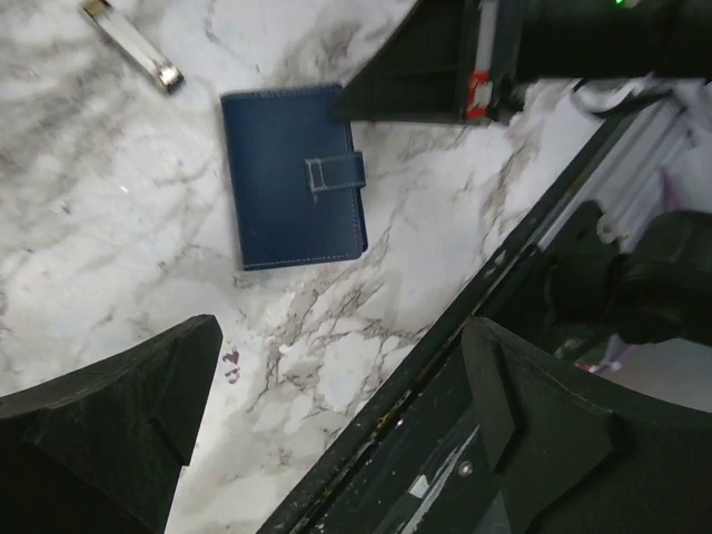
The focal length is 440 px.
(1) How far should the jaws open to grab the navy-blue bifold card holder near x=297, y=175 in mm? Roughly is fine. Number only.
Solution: 77
